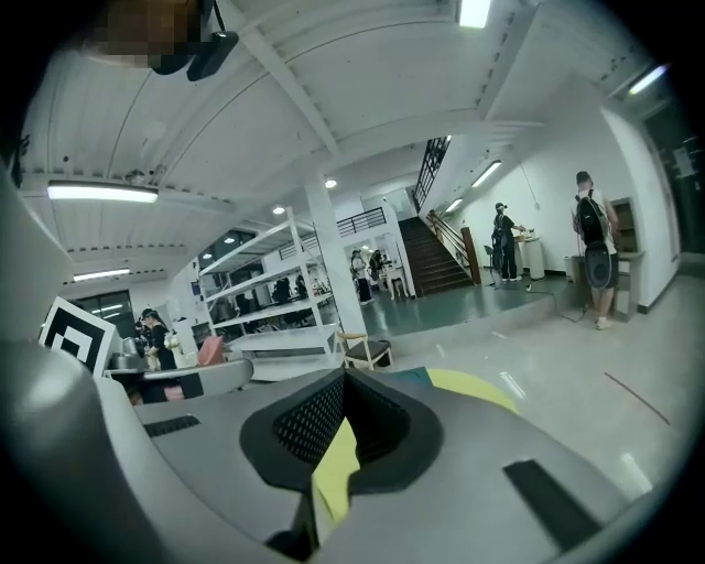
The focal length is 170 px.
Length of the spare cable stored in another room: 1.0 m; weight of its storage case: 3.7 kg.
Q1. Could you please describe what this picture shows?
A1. A wide-angle view from a gripper shows a large white indoor workspace with shelving, a staircase and several people standing at work areas.

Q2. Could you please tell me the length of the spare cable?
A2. The spare cable is 1.0 m long.

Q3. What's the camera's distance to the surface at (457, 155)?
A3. 2.22 m

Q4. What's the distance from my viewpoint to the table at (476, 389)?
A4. 0.42 m

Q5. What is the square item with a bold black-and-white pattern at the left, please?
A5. It is a printed visual marker with a black-and-white pattern.

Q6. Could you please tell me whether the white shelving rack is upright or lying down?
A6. It is upright.

